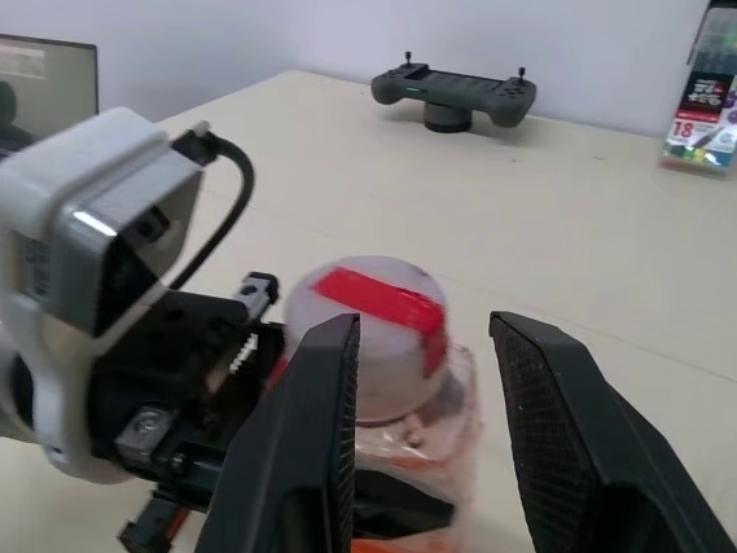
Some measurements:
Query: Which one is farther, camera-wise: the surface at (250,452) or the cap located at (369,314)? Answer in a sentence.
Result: Checking the surface at (250,452) against the cap located at (369,314), the farther from the camera turns out to be the cap located at (369,314).
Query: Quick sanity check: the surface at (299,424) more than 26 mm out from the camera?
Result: Yes.
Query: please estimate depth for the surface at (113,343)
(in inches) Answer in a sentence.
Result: The surface at (113,343) has a depth from the camera of 6 in.
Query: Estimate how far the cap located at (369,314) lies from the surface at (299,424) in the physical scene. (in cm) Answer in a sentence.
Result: The straight-line distance between the surface at (299,424) and the cap located at (369,314) is 5 cm.
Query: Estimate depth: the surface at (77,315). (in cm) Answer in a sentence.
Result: Relative to the camera, the surface at (77,315) sits at a depth of 12 cm.
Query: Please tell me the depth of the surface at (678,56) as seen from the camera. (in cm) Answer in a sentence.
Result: Along the camera's viewing axis, the surface at (678,56) is 57 cm out.
